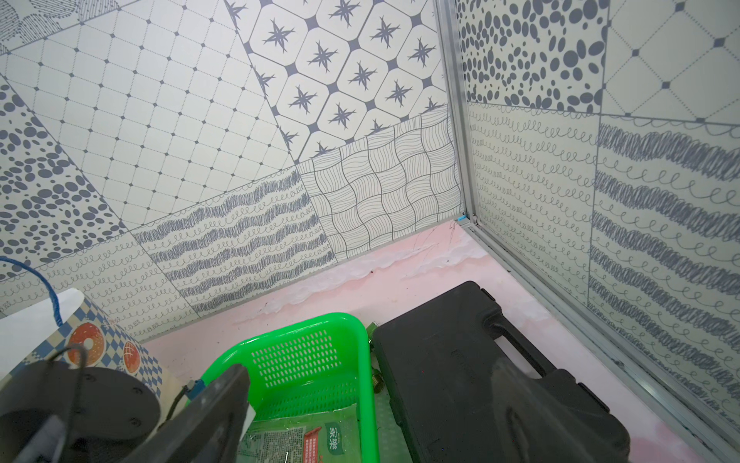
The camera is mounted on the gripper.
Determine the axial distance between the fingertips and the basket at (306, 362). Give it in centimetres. 22.2 centimetres more.
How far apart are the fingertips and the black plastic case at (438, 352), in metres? 0.279 metres from the fingertips.
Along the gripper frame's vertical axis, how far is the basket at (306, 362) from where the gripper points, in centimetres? The up/down move of the end effector in its own frame that lines it up with the basket at (306, 362) is 28.6 centimetres down.
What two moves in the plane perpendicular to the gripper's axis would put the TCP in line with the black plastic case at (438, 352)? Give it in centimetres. Go 9.1 centimetres to the right and 20.0 centimetres down.
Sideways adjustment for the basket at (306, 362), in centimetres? Approximately 9.9 centimetres to the left.
